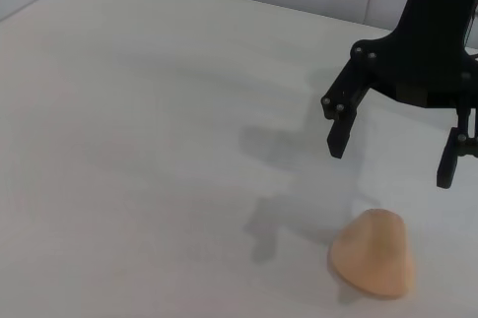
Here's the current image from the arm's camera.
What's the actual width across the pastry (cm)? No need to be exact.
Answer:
6cm.
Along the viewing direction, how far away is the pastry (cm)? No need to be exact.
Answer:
42cm.
